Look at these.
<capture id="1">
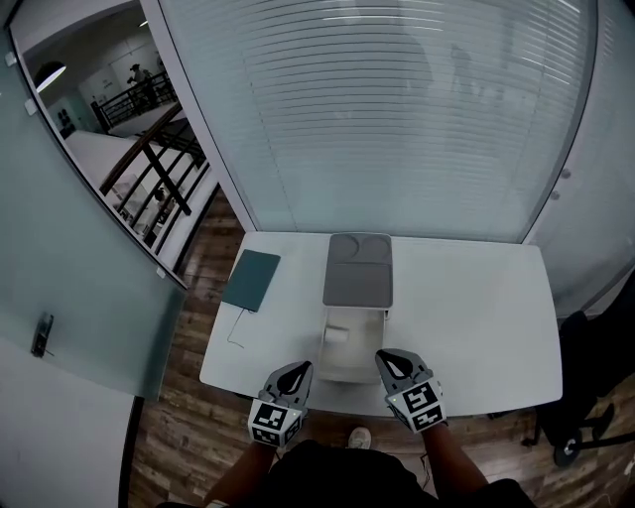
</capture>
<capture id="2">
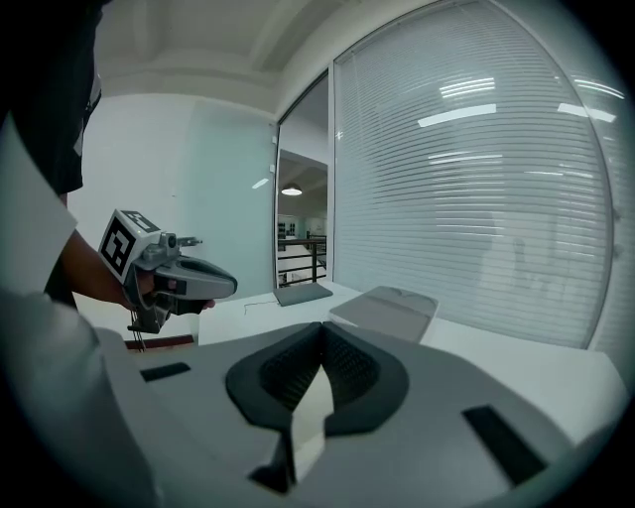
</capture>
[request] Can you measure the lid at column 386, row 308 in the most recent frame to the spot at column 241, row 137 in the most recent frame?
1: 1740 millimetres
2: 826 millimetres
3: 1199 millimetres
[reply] 1: 1740 millimetres
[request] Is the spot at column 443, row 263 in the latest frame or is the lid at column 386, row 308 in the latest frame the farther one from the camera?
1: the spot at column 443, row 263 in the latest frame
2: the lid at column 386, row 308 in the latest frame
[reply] 1: the spot at column 443, row 263 in the latest frame
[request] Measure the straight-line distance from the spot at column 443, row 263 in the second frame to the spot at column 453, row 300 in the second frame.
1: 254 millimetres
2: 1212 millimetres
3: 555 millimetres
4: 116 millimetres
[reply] 4: 116 millimetres
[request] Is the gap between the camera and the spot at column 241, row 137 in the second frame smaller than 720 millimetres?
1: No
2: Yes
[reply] 1: No
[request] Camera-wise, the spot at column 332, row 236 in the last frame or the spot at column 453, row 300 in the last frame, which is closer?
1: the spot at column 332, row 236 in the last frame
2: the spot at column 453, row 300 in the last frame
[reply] 2: the spot at column 453, row 300 in the last frame
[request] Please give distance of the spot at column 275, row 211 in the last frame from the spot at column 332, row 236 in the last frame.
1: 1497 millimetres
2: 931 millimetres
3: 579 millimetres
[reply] 2: 931 millimetres
